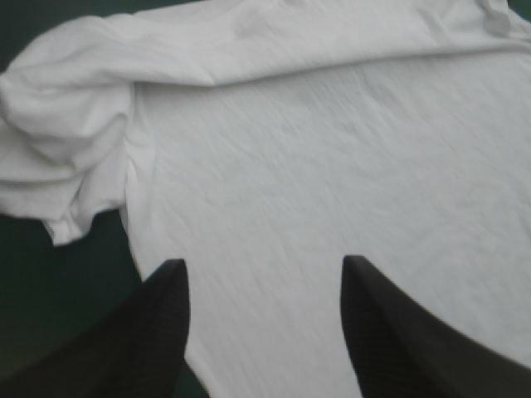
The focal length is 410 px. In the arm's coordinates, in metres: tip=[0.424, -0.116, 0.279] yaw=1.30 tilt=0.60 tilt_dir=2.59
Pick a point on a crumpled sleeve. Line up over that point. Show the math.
Crumpled sleeve: pixel (58, 149)
Going straight down, the gripper lands at: (216, 275)
Error right in the image ~ -0.121 m
Error up in the image ~ 0.098 m
Image right, in the arm's axes = (cos(yaw), sin(yaw)) = (cos(1.30), sin(1.30)) = (0.267, 0.964)
Image up, in the arm's axes = (-sin(yaw), cos(yaw)) = (-0.964, 0.267)
Move = error right * image right + error up * image up = -0.121 * (0.267, 0.964) + 0.098 * (-0.964, 0.267) = (-0.127, -0.090) m
Goal = tip + move = (0.424, -0.116) + (-0.127, -0.090) = (0.297, -0.206) m
Length of the move = sqrt((-0.127)**2 + (-0.090)**2) = 0.156 m
Lined up before moving (within 0.02 m)? 0.156 >= 0.02, so no
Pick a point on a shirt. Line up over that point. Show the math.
Shirt: pixel (332, 149)
Going straight down, the gripper lands at: (216, 275)
Error right in the image ~ 0.101 m
Error up in the image ~ 0.104 m
Image right, in the arm's axes = (cos(yaw), sin(yaw)) = (cos(1.30), sin(1.30)) = (0.267, 0.964)
Image up, in the arm's axes = (-sin(yaw), cos(yaw)) = (-0.964, 0.267)
Move = error right * image right + error up * image up = 0.101 * (0.267, 0.964) + 0.104 * (-0.964, 0.267) = (-0.073, 0.125) m
Goal = tip + move = (0.424, -0.116) + (-0.073, 0.125) = (0.351, 0.009) m
Length of the move = sqrt((-0.073)**2 + 0.125**2) = 0.145 m
Lined up before moving (within 0.02 m)? 0.145 >= 0.02, so no
